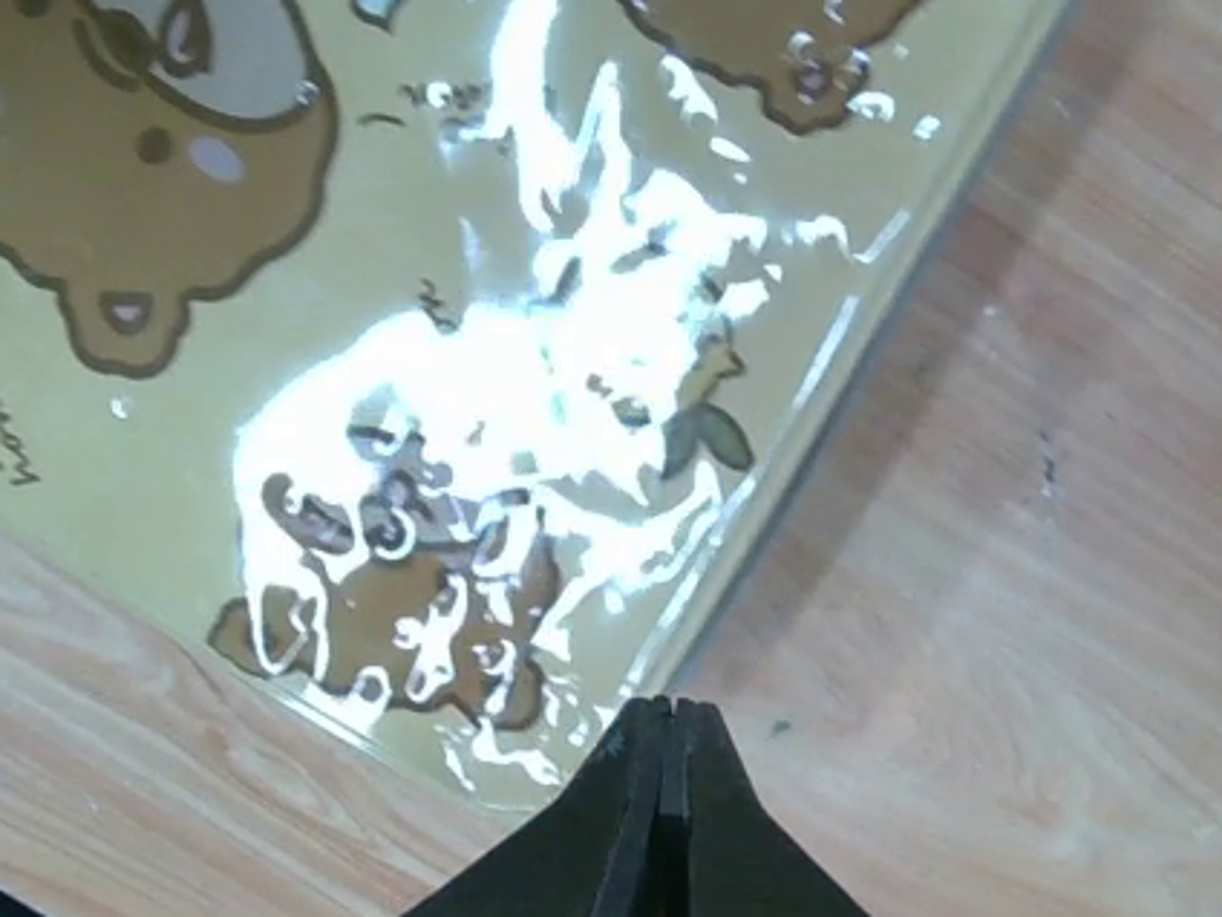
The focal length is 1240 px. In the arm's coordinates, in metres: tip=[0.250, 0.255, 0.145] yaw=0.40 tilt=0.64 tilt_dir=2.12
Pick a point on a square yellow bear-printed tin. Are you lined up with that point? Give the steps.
Square yellow bear-printed tin: pixel (341, 235)
Going straight down, the gripper lands at: (731, 597)
Gap right in the image: about -0.064 m
Gap up in the image: about 0.060 m
Image right, in the arm's axes = (cos(yaw), sin(yaw)) = (cos(0.40), sin(0.40)) = (0.921, 0.389)
Image up, in the arm's axes = (-sin(yaw), cos(yaw)) = (-0.389, 0.921)
Move = gap right * image right + gap up * image up = -0.064 * (0.921, 0.389) + 0.060 * (-0.389, 0.921) = (-0.082, 0.030) m
Goal = tip + move = (0.250, 0.255) + (-0.082, 0.030) = (0.168, 0.285) m
Length of the move = sqrt((-0.082)^2 + 0.030^2) = 0.087 m
Lined up (within 0.02 m)? 0.087 >= 0.02, so no
